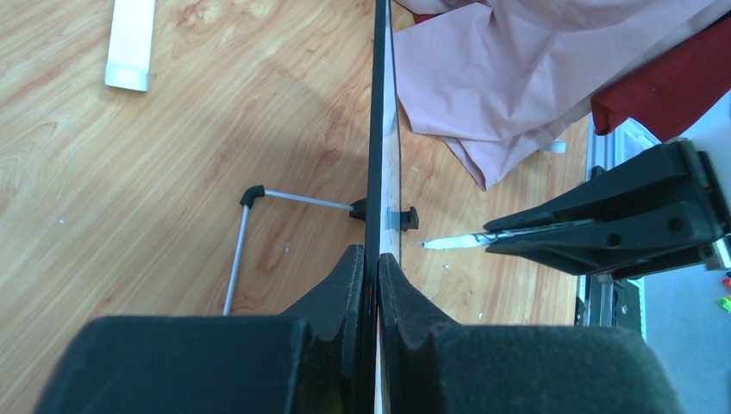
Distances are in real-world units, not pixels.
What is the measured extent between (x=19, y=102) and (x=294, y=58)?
0.793 ft

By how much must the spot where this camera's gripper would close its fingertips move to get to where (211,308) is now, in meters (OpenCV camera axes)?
(-0.123, 0.057, 0.136)

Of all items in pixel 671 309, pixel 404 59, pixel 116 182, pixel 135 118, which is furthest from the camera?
pixel 671 309

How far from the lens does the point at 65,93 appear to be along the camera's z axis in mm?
293

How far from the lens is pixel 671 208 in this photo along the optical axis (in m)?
0.204

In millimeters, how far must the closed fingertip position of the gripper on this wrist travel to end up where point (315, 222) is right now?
209

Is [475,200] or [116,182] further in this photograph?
[475,200]

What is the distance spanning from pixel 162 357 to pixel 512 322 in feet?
1.429

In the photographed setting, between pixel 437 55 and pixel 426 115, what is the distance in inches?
3.77

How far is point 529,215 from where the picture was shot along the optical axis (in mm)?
258

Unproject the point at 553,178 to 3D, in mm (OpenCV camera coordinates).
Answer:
(271, -48, 551)

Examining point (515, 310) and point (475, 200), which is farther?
point (475, 200)

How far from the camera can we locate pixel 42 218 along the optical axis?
0.847 feet

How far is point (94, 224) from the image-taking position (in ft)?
0.887

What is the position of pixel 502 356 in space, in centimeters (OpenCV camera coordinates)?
(1.1, 1.2, 3.1)

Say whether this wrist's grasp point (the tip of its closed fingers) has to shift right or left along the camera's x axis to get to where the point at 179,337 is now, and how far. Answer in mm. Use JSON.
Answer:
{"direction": "left", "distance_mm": 16}

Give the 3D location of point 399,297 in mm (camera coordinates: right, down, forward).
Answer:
(7, 21, 93)

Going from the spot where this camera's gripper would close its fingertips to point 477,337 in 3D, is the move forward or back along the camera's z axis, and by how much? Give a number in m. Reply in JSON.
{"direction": "back", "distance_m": 0.117}

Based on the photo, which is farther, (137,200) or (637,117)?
(637,117)

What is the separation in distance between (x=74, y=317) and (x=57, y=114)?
0.520 feet

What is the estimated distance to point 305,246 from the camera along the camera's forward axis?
13.32 inches

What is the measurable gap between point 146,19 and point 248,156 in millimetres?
148

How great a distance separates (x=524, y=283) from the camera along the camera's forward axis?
44.5 cm

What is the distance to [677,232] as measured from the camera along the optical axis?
0.658ft

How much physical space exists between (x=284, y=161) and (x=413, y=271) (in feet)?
0.552

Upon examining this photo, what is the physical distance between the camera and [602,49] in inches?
14.88

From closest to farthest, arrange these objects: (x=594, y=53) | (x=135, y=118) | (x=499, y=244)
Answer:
(x=499, y=244), (x=135, y=118), (x=594, y=53)
